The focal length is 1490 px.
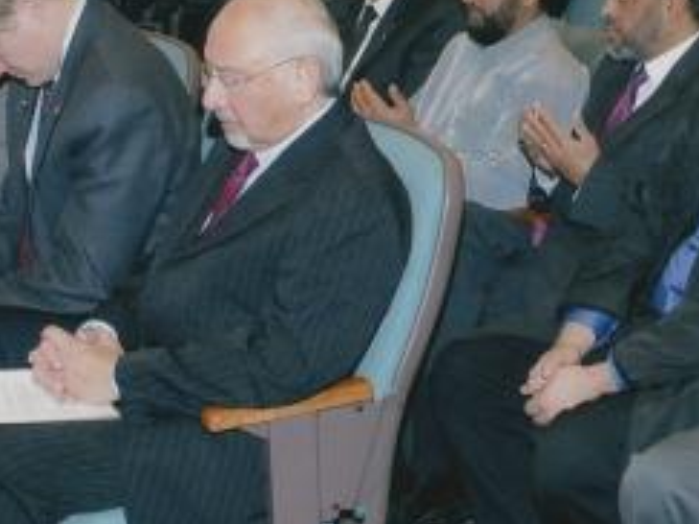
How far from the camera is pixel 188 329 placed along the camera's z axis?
244 centimetres

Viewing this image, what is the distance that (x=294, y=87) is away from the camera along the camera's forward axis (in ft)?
7.82

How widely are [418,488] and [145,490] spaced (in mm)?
937

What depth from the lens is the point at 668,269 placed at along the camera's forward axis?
268 centimetres

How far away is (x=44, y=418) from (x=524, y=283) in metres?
1.10

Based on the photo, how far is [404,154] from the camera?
2451 mm

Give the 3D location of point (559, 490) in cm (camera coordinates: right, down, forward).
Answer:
(35, 39, 250)

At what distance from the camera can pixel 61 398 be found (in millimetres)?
2368

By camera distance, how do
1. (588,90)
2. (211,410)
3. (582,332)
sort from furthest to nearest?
(588,90) → (582,332) → (211,410)

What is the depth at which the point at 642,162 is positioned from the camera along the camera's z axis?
9.15ft

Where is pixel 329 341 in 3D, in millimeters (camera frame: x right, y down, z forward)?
(-28, 118, 2248)

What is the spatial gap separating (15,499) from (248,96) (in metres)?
0.71

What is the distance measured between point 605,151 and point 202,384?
1.02 m

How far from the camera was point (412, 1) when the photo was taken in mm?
3934

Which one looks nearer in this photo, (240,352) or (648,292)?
(240,352)

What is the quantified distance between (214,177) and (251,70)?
0.33 metres

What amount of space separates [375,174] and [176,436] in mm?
496

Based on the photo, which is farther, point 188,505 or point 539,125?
point 539,125

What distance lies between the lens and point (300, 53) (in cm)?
237

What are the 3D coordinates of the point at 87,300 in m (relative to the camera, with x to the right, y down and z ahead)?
(-0.46, 0.07, 2.74)

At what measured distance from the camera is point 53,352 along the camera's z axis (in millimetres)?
2385

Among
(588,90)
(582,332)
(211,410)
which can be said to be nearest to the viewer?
(211,410)
